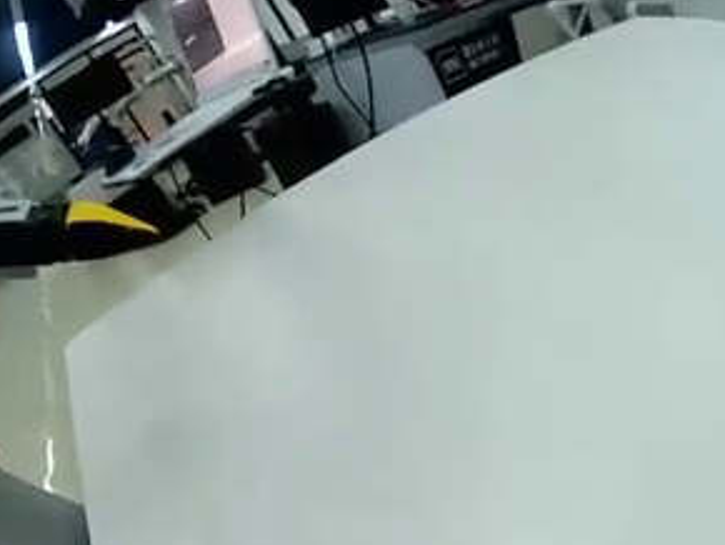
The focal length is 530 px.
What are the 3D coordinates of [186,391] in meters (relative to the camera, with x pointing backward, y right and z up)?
(-0.315, -0.111, -0.074)

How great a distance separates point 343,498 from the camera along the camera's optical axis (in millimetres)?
198

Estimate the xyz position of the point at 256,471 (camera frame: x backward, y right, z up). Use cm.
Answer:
(-22.9, -4.8, -9.2)

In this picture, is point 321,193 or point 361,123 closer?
point 321,193

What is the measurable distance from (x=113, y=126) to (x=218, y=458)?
4.031 metres

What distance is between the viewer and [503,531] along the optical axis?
16.0cm

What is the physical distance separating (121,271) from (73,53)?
304.4 cm

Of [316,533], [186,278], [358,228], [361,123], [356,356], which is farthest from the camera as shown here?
[361,123]

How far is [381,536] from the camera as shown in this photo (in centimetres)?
17.5

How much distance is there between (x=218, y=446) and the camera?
0.836 feet

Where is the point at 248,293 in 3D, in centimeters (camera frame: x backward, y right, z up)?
(-40.3, -8.7, -1.6)

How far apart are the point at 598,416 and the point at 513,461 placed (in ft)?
0.130

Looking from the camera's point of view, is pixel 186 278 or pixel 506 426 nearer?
pixel 506 426

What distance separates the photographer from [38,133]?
4.799m

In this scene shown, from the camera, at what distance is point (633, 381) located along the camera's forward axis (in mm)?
196

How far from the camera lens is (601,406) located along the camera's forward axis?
193 millimetres

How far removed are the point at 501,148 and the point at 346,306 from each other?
0.794ft

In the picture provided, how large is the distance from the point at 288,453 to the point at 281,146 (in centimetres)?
261.2

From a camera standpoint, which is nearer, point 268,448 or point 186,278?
point 268,448

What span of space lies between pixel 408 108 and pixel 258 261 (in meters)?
1.982

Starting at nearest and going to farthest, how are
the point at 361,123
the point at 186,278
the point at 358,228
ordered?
1. the point at 358,228
2. the point at 186,278
3. the point at 361,123

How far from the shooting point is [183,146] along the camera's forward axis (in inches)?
24.15

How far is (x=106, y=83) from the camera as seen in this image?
3.270 meters
